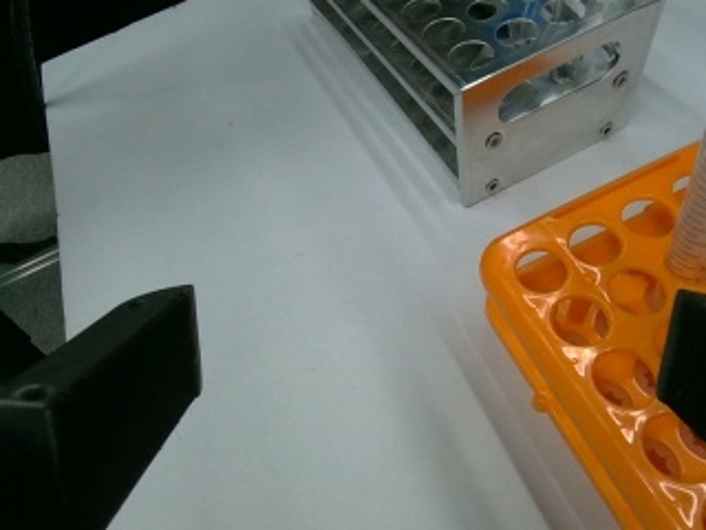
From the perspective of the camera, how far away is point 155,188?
12.57 inches

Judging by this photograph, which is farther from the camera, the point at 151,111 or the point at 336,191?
the point at 151,111

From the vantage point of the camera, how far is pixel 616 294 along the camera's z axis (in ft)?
0.521

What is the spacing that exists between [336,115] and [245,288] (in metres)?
0.133

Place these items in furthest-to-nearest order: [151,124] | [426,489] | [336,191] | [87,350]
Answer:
[151,124], [336,191], [426,489], [87,350]

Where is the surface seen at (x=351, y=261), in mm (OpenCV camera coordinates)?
(0, -2, 251)

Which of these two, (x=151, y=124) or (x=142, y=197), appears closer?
(x=142, y=197)

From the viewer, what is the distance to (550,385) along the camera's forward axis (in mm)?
153

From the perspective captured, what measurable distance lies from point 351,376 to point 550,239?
10.4 cm

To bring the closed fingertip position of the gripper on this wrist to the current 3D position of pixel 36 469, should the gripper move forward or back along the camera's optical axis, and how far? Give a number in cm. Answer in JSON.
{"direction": "back", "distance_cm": 5.4}

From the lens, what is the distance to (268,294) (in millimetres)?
253

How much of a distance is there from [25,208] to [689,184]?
1.731 meters

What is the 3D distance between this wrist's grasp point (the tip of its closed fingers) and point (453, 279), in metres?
0.124

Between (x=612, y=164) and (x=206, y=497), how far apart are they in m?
0.252

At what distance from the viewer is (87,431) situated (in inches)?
2.45

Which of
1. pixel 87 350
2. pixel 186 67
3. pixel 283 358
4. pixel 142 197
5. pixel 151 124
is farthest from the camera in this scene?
pixel 186 67

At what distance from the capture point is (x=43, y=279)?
129.1 cm

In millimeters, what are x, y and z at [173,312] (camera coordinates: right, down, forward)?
(-31, 8, 85)

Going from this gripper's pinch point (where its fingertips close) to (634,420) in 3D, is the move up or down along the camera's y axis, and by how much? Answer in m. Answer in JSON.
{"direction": "down", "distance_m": 0.037}

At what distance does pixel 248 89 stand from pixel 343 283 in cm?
19.1

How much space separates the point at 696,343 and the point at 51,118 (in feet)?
1.494

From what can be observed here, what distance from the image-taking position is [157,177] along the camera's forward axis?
0.325m

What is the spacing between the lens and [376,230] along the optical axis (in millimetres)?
258

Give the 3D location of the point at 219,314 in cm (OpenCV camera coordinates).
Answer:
(-6.9, 2.6, 25.3)

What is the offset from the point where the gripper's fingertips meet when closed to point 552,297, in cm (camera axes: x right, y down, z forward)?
(5.4, 0.2, 4.9)

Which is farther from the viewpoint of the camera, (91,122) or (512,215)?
(91,122)

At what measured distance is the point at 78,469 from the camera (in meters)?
0.061
